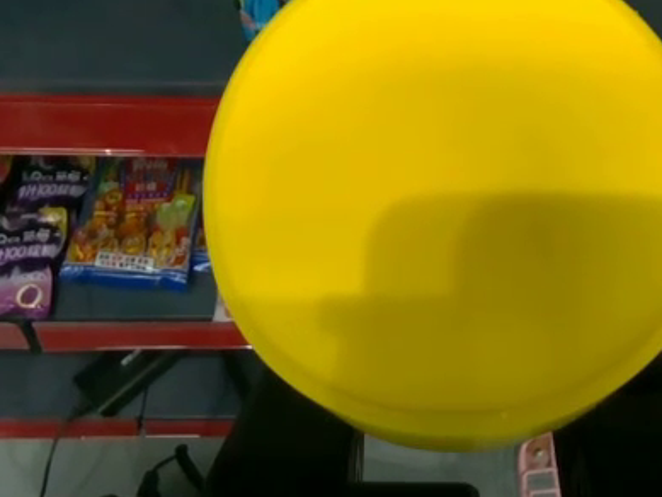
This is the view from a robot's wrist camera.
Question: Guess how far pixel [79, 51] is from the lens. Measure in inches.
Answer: Pixel [79, 51] sits about 16 in away.

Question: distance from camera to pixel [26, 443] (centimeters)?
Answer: Maybe 119 cm.

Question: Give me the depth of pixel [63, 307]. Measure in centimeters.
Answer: Pixel [63, 307] sits about 78 cm away.

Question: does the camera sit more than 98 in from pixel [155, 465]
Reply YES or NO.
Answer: NO

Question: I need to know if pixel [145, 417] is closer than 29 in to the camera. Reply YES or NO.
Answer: NO

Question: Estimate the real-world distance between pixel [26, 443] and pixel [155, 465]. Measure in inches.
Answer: They're about 10 in apart.

